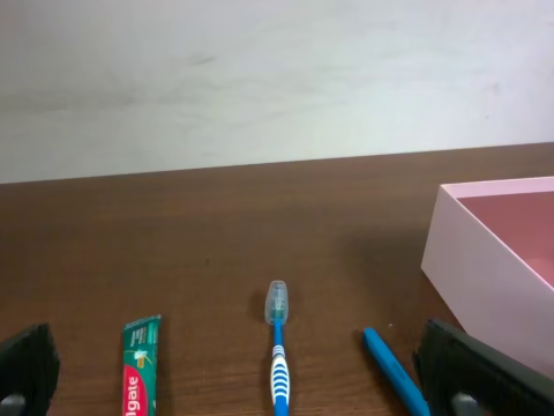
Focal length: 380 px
(1) What distance is the blue toothbrush at pixel (276,304) from the camera at, in metres? No need to be exact. Leave out the unit.
Solution: 0.32
(2) What is the current distance between the fingertips and the toothpaste tube at pixel (140,331), in metres? No need to be exact. Leave out the unit.
Solution: 0.24
(3) Where's the blue toothbrush at pixel (276,304) relative to the claw, left or right?
Solution: right
